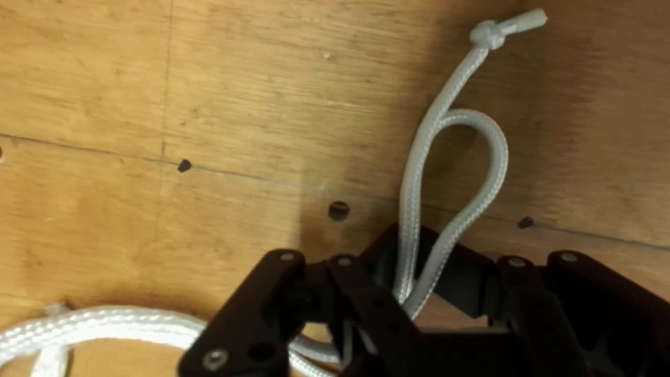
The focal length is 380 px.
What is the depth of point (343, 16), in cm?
15.0
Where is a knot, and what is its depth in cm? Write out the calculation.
Position in the image: (487, 35)
Endpoints: (477, 25), (499, 47)
Size in the image = sqrt((499 - 477)^2 + (47 - 25)^2) = 31 px
Real size: about 1.2 cm
Depth = focal length * real size / size in the image = 380 * 1.2 / 31 = 14.7 cm
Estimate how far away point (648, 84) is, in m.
0.146
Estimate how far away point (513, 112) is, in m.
0.152
